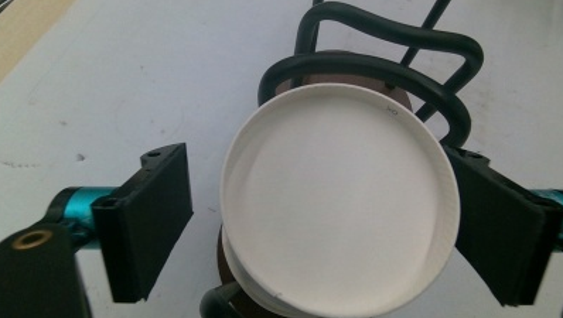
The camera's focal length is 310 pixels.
Prompt: Along the viewing direction, how far away is the cups at pixel (340,199)?
(A) 7.4 cm (B) 3.6 cm (C) 15.3 cm (D) 1.7 cm
Response: (A)

Prompt: Which is nearer to us in this shot, the spot at pixel (289,93) or the spot at pixel (207,125)?
(A) the spot at pixel (289,93) (B) the spot at pixel (207,125)
Response: (A)

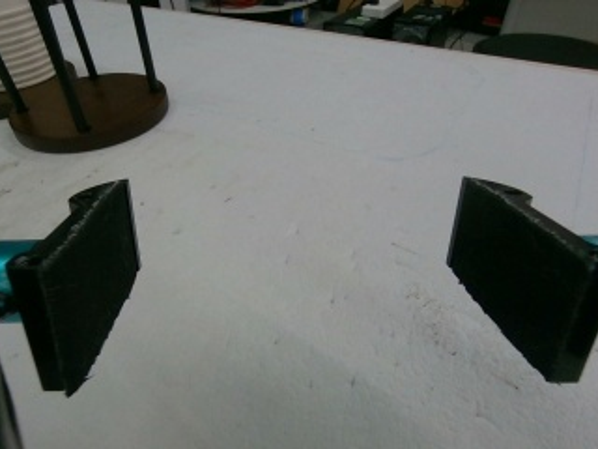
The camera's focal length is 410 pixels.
Prompt: Along the viewing direction, how far away is the holder at pixel (98,113)?
(A) 25.9 cm (B) 42.6 cm
Response: (A)

Prompt: Which is nearer to us in this shot, the spot at pixel (526,148) or the spot at pixel (514,397)?
(A) the spot at pixel (514,397) (B) the spot at pixel (526,148)
Response: (A)

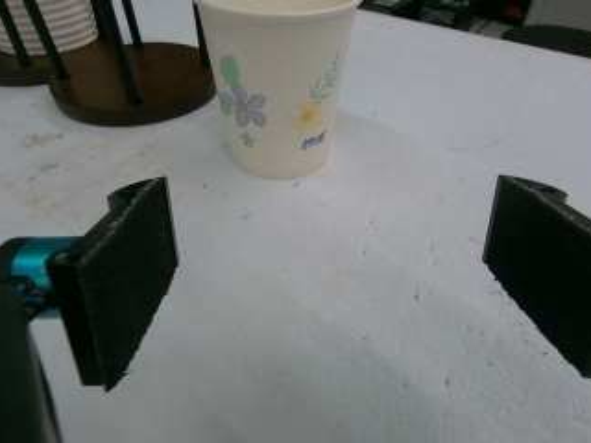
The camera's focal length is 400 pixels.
Prompt: Along the viewing direction, how far away is the single paper cup at pixel (277,83)?
(A) 38.4 cm (B) 59.1 cm (C) 24.9 cm (D) 16.2 cm
Response: (D)

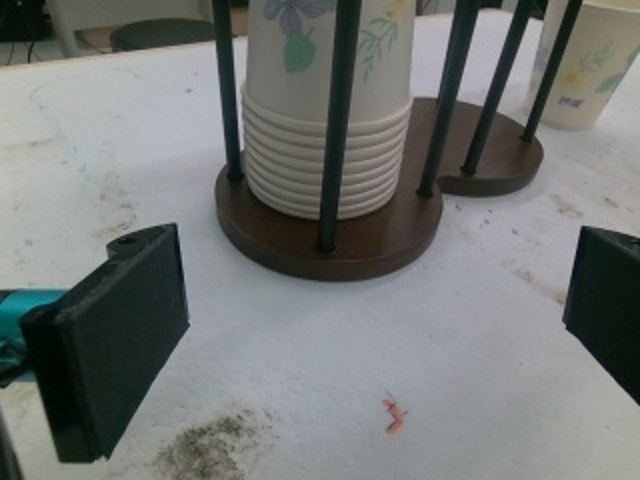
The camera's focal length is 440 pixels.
Prompt: Along the viewing direction, how far away is the brown cup holder at pixel (333,235)?
(A) 11.6 cm (B) 16.7 cm (C) 23.9 cm (D) 34.4 cm
Response: (B)

